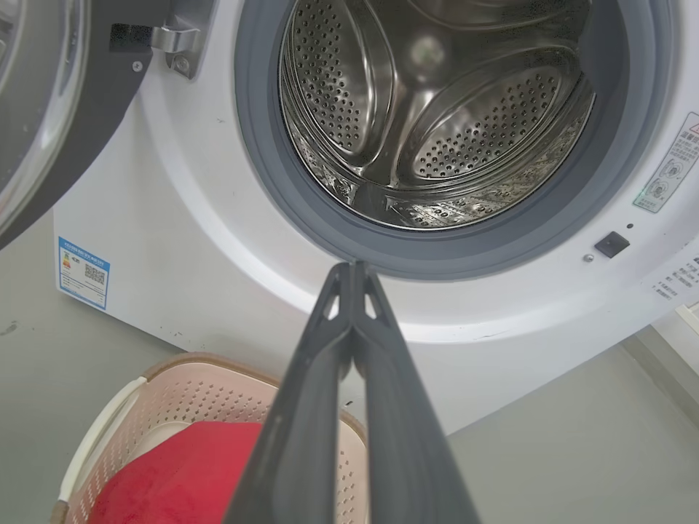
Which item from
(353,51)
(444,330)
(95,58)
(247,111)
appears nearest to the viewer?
(95,58)

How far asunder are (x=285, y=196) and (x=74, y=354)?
386 mm

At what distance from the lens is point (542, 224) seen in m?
0.34

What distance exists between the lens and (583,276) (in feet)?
1.18

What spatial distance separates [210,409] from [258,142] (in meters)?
0.35

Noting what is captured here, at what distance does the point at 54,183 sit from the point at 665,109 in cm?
45.3

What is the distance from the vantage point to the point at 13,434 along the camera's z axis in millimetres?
411

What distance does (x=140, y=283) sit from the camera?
1.517 ft

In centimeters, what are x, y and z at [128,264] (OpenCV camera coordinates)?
(-26.9, 0.3, 44.3)

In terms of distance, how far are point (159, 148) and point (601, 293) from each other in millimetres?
454

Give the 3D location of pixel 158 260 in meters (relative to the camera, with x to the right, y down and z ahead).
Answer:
(-0.225, -0.001, 0.429)

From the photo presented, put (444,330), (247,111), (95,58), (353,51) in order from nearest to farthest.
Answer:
1. (95,58)
2. (247,111)
3. (444,330)
4. (353,51)

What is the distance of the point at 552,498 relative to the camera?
72.2 centimetres

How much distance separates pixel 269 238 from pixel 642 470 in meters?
1.16

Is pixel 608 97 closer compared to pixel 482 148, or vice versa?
pixel 608 97

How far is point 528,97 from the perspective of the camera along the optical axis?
0.62 m

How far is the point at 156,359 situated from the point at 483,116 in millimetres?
682

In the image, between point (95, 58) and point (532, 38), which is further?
point (532, 38)

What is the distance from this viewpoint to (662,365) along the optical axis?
1.41 m

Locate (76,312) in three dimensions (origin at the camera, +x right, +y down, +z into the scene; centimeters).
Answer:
(-39.7, 7.4, 52.7)

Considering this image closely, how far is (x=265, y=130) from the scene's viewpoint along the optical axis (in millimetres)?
329

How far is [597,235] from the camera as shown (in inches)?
13.01

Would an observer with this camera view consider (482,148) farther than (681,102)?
Yes
